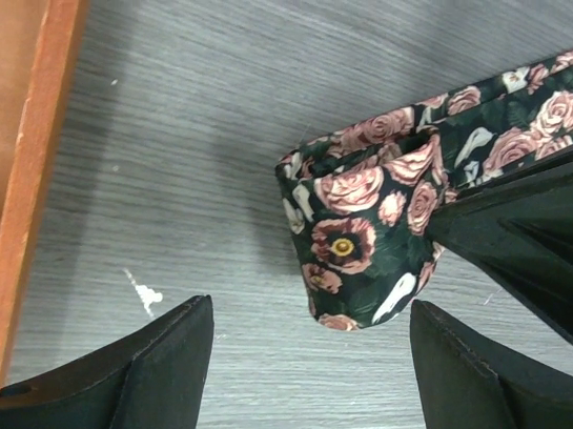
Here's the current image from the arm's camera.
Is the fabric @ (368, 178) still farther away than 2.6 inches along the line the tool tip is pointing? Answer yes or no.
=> no
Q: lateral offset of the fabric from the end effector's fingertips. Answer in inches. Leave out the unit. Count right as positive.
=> 0.8
